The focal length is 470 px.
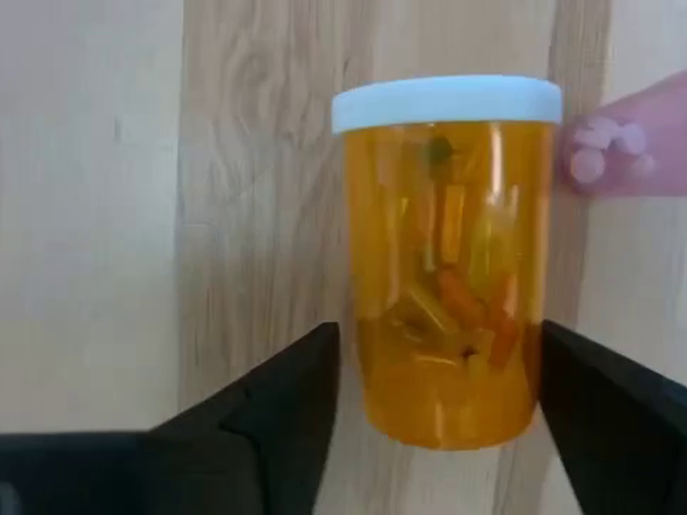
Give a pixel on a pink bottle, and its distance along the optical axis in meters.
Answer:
(674, 122), 0.072 meters

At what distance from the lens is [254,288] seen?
119mm

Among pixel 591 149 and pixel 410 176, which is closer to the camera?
pixel 410 176

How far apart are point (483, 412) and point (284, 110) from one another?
0.082 meters

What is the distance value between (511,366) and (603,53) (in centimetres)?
8.2

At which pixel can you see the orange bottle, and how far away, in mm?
(447, 258), 84 mm

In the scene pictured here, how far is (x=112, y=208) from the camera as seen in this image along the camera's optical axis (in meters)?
0.119

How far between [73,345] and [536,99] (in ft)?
0.398

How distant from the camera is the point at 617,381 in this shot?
6.8cm

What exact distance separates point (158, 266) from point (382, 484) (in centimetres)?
8.1

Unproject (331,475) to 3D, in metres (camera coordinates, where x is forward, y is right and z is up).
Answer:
(0.123, -0.003, -0.058)

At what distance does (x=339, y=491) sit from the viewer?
0.404 ft

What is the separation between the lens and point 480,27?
0.110m

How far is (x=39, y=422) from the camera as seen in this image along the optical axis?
126mm

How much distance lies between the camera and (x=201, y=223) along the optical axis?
4.67 inches

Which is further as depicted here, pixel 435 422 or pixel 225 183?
pixel 225 183

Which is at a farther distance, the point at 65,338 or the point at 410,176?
the point at 65,338

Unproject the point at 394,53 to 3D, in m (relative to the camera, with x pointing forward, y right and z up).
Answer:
(0.112, 0.013, 0.050)

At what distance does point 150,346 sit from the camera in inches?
4.81
